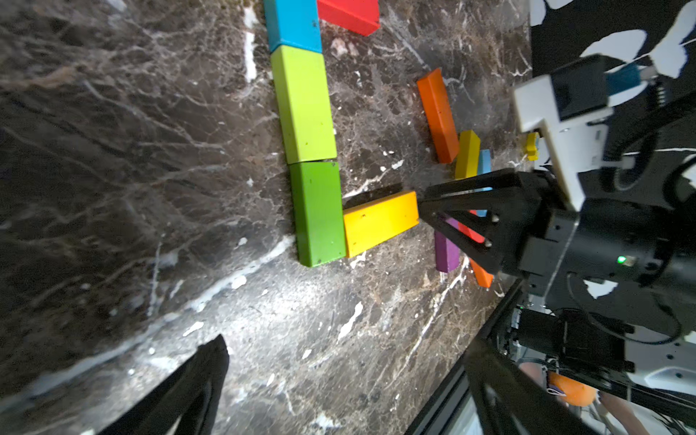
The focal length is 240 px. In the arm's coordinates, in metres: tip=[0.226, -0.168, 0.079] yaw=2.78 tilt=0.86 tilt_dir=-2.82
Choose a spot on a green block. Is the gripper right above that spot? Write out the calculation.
Green block: pixel (298, 67)
Where the gripper would land: (266, 304)
Gap right in the picture ≈ 0.011 m
Gap up in the picture ≈ 0.130 m
Picture right, in the arm's axes = (cos(yaw), sin(yaw)) = (cos(2.78), sin(2.78)) = (-0.935, 0.354)
Picture up, in the arm's axes = (-sin(yaw), cos(yaw)) = (-0.354, -0.935)
Move = gap right · picture right + gap up · picture up = 0.011 · (-0.935, 0.354) + 0.130 · (-0.354, -0.935) = (-0.056, -0.118) m
Target = tip + move = (0.226, -0.168) + (-0.056, -0.118) = (0.170, -0.286) m
Distance to move = √((-0.056)² + (-0.118)²) = 0.131 m
Lined up (within 0.02 m)? 0.131 ≥ 0.02, so no
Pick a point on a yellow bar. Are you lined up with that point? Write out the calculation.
Yellow bar: pixel (382, 218)
Where the gripper would land: (266, 304)
Gap right in the picture ≈ 0.088 m
Gap up in the picture ≈ 0.048 m
Picture right, in the arm's axes = (cos(yaw), sin(yaw)) = (cos(2.78), sin(2.78)) = (-0.935, 0.354)
Picture up, in the arm's axes = (-sin(yaw), cos(yaw)) = (-0.354, -0.935)
Move = gap right · picture right + gap up · picture up = 0.088 · (-0.935, 0.354) + 0.048 · (-0.354, -0.935) = (-0.099, -0.014) m
Target = tip + move = (0.226, -0.168) + (-0.099, -0.014) = (0.127, -0.182) m
Distance to move = √((-0.099)² + (-0.014)²) = 0.100 m
Lined up (within 0.02 m)? 0.100 ≥ 0.02, so no
